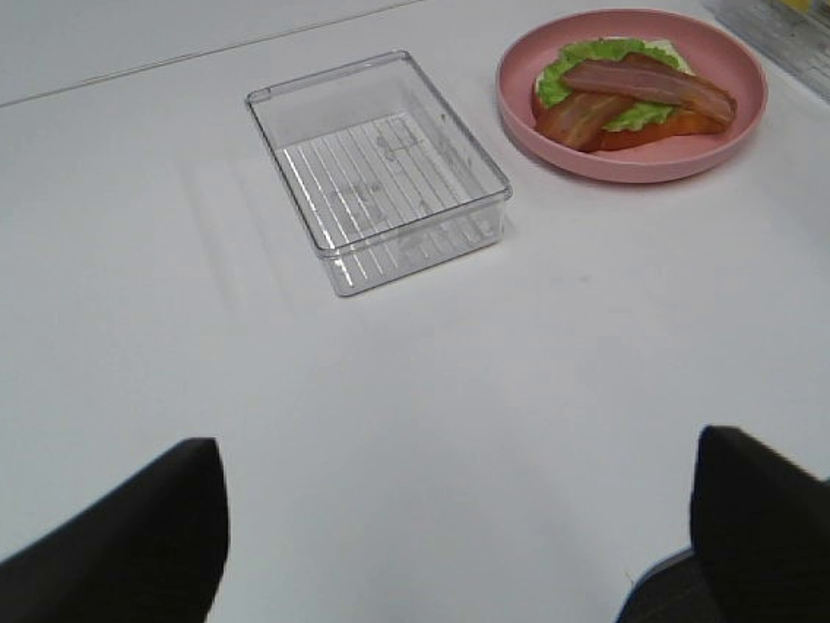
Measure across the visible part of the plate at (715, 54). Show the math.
Physical size ≈ 20.2 cm
Edge pixels: (499, 95), (766, 95)
Size in pixels = 766 - 499 = 267 px
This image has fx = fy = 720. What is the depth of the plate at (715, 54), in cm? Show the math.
Depth = focal length · physical size / size in pixels = 720 · 20.2 / 267 = 54.5 cm
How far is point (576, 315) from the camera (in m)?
0.45
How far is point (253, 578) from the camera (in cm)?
35.2
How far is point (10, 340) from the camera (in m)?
0.46
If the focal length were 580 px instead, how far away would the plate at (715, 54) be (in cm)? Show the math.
Depth = focal length · physical size / size in pixels = 580 · 20.2 / 267 = 43.9 cm
